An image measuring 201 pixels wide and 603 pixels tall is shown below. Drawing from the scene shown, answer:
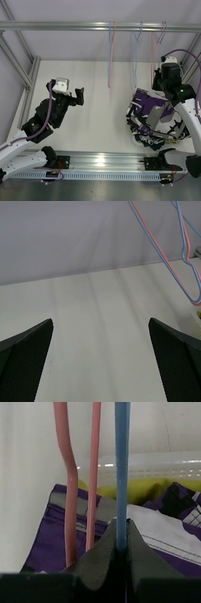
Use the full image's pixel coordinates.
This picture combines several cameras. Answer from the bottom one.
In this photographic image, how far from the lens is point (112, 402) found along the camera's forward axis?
0.44m

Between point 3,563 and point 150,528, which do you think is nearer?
point 150,528

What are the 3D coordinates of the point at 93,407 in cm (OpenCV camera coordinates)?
(-1.0, -15.5, 44.2)

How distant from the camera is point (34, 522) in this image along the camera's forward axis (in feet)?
1.47

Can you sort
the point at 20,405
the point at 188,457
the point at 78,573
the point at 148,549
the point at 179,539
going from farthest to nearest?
1. the point at 20,405
2. the point at 188,457
3. the point at 179,539
4. the point at 148,549
5. the point at 78,573

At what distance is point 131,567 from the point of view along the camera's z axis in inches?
3.31

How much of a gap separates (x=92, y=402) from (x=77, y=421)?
0.134 ft

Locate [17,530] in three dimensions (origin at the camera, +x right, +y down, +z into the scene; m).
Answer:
(-0.130, 0.045, 0.453)

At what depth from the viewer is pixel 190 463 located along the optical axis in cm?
30.7

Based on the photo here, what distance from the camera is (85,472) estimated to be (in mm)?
336

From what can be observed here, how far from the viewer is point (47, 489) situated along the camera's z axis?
1.473 feet

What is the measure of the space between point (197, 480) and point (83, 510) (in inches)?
6.08

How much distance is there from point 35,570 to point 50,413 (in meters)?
0.30

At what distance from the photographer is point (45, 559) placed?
0.807 ft

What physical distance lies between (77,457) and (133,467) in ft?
0.48

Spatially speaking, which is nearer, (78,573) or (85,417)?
(78,573)

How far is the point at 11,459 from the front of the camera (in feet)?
1.52
